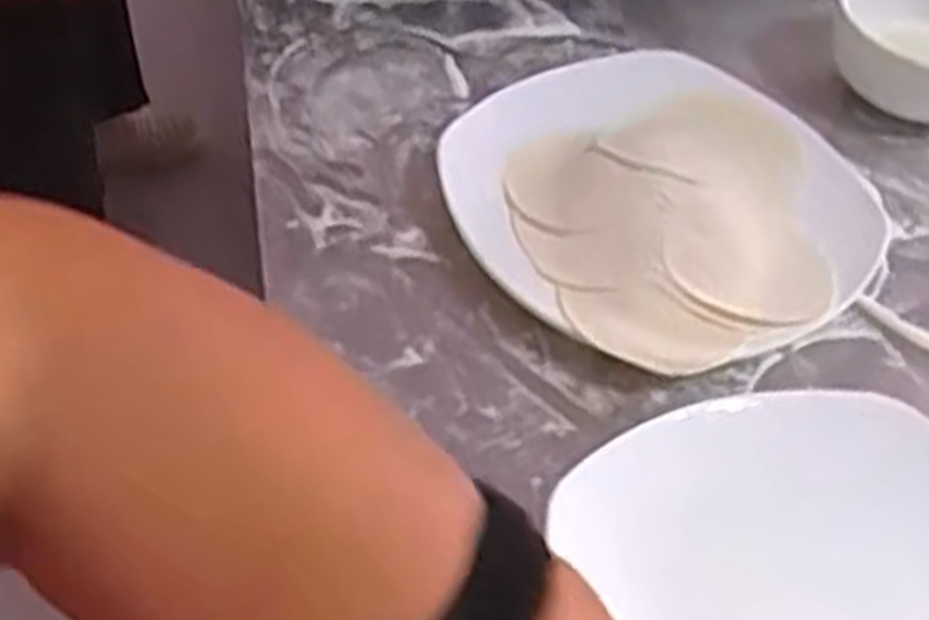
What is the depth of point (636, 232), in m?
0.56
